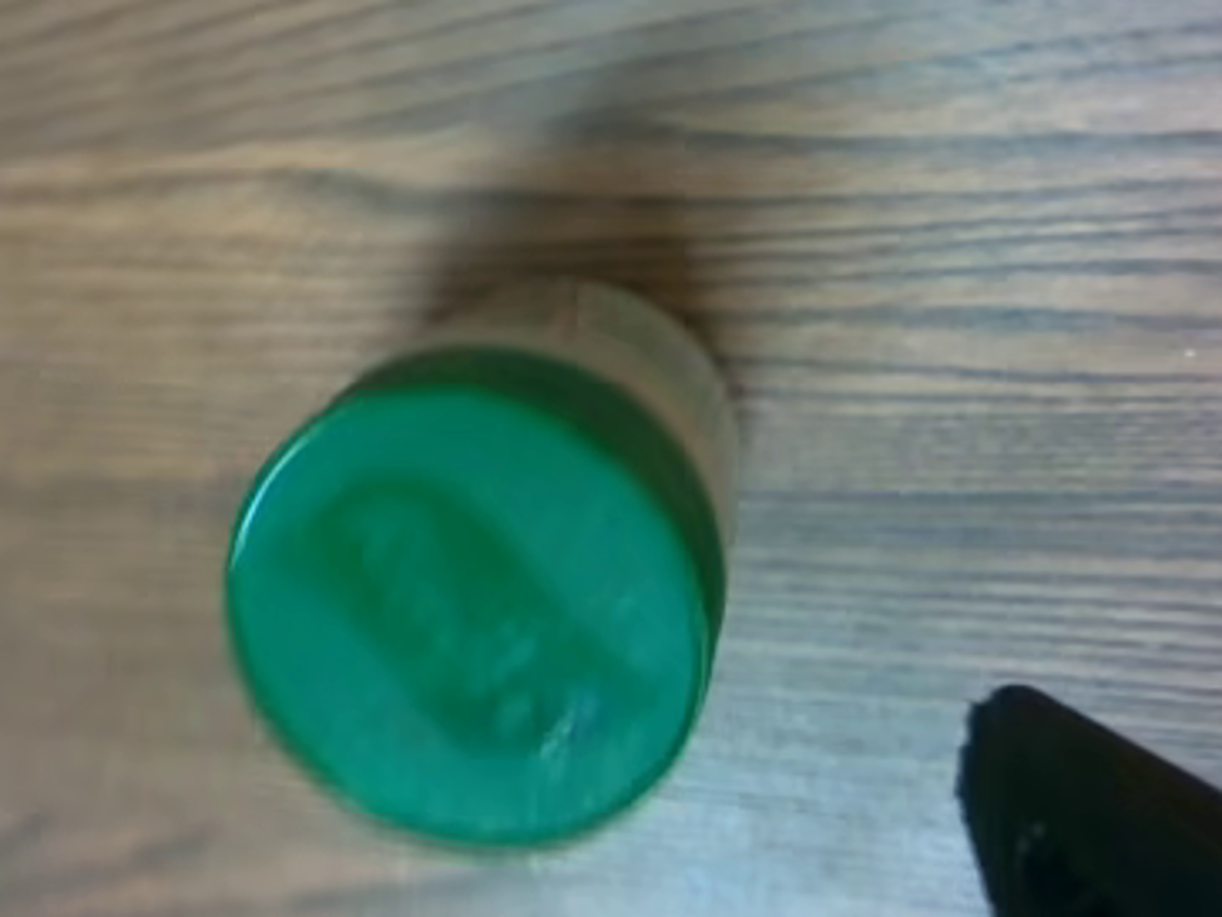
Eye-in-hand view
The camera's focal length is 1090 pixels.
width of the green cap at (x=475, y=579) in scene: 0.062 meters.
